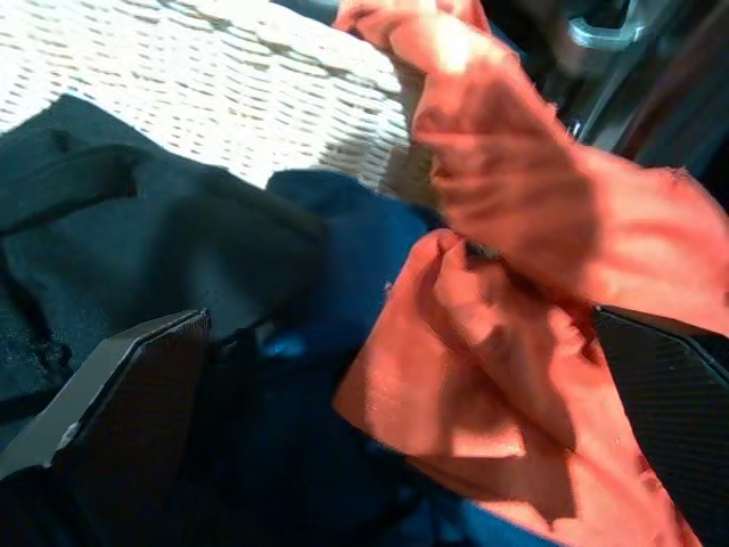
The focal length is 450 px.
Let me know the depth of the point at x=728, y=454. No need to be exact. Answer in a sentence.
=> I'd estimate 67 millimeters.
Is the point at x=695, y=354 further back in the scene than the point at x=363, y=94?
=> no
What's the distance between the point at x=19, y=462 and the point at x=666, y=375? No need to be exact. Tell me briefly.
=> Somewhere around 98 millimeters.
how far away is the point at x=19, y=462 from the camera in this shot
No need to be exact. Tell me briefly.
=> Maybe 57 millimeters.
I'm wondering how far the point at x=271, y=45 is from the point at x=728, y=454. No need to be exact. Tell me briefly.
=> roughly 163 millimeters
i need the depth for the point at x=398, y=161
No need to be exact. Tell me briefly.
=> Depth: 186 millimeters.
